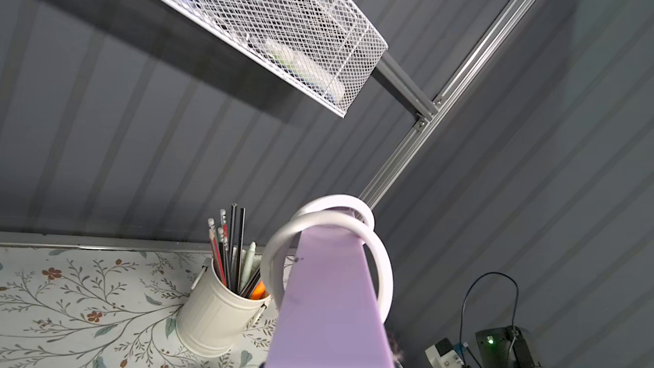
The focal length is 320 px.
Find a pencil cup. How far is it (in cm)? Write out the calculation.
Location: (215, 316)
Opposite edges: (187, 299), (243, 331)
Size in the image = sqrt((243 - 187)^2 + (331 - 299)^2) = 64 px
Physical size: about 8.5 cm
Depth = focal length * physical size / size in the image = 320 * 8.5 / 64 = 42.5 cm
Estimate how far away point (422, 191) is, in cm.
78.2
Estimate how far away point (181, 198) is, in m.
0.54
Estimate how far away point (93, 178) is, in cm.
44.0
